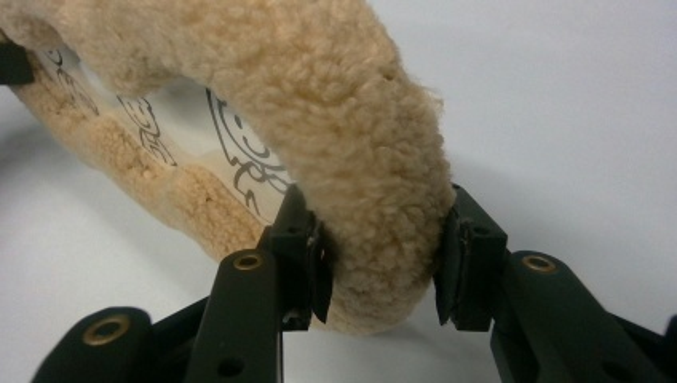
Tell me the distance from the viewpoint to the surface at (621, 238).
approx. 139 millimetres

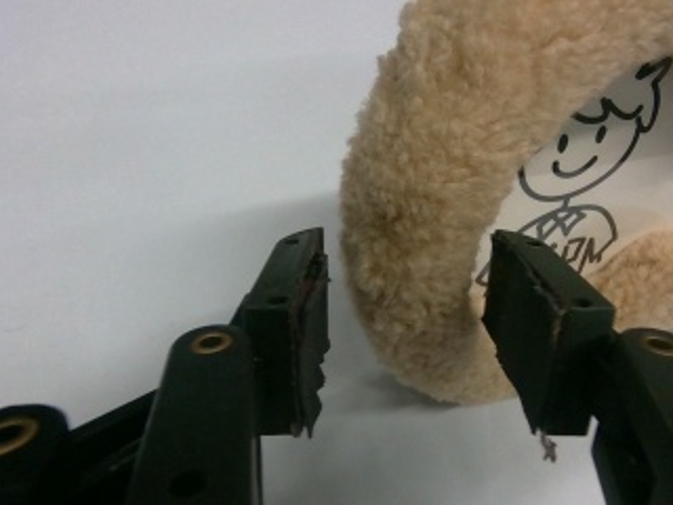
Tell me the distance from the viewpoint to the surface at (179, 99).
approx. 226 millimetres

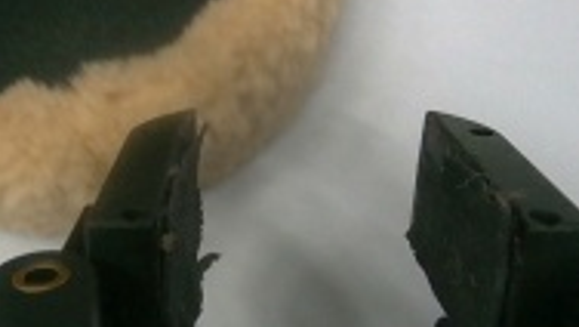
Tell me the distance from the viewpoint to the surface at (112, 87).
approx. 116 millimetres

